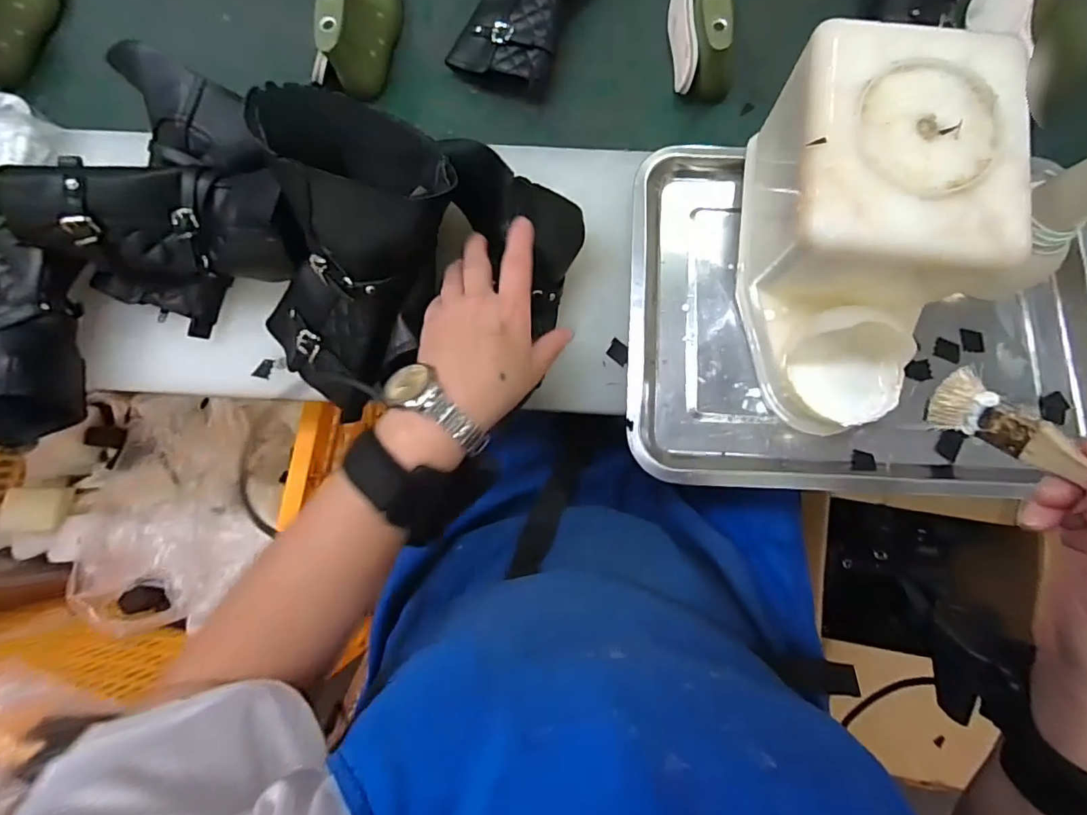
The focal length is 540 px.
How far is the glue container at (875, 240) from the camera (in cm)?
38.1
